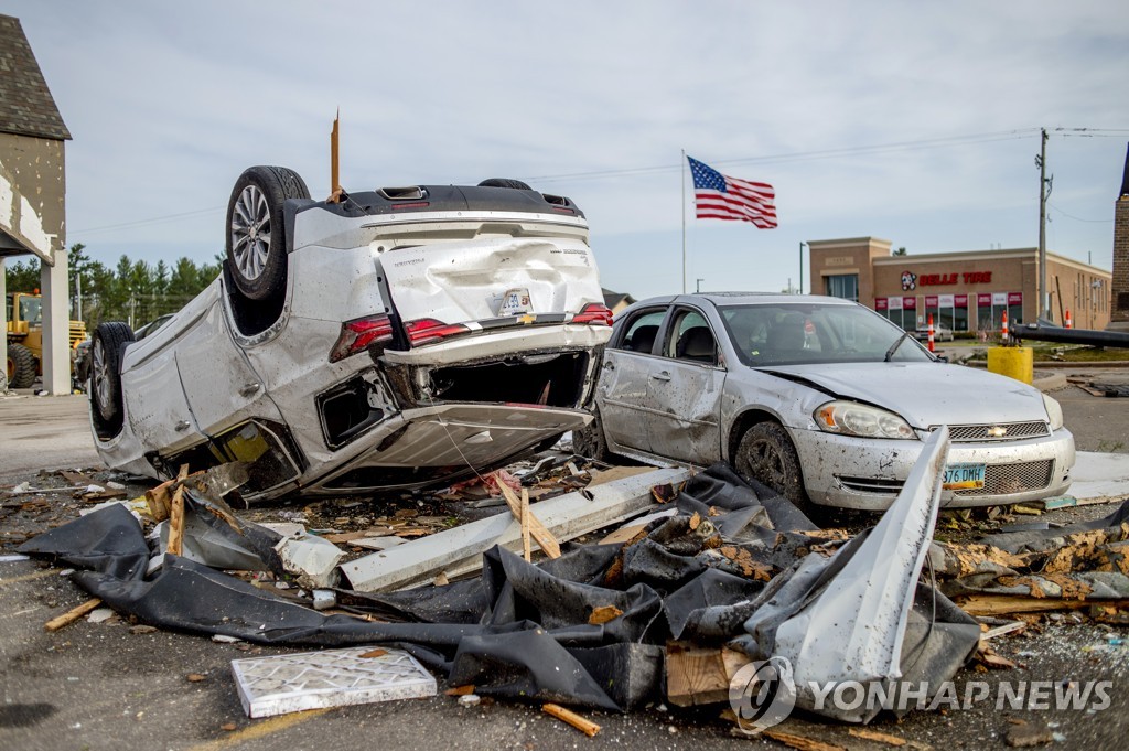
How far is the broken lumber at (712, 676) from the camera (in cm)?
334.1
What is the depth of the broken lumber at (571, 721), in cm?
328.9
